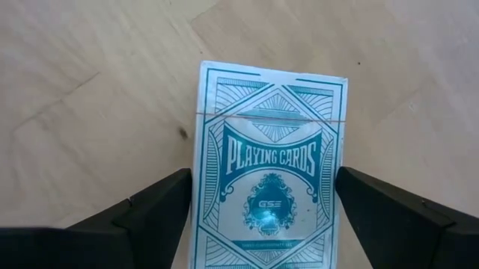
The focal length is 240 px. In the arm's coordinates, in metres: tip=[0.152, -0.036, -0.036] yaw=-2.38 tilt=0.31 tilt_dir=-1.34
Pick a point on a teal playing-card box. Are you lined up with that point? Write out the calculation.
Teal playing-card box: at (267, 161)
Where the gripper would land: (263, 176)
Offset right in the image: about 0.000 m
Offset up in the image: about 0.008 m
Image right, in the arm's axes = (cos(yaw), sin(yaw)) = (cos(-2.38), sin(-2.38)) = (-0.724, -0.690)
Image up, in the arm's axes = (-sin(yaw), cos(yaw)) = (0.690, -0.724)
Move = offset right * image right + offset up * image up = 0.000 * (-0.724, -0.690) + 0.008 * (0.690, -0.724) = (0.006, -0.006) m
New position = tip + move = (0.152, -0.036) + (0.006, -0.006) = (0.158, -0.042) m
Length of the move = sqrt(0.006^2 + (-0.006)^2) = 0.008 m
Lined up (within 0.02 m)? 0.008 < 0.02, so yes
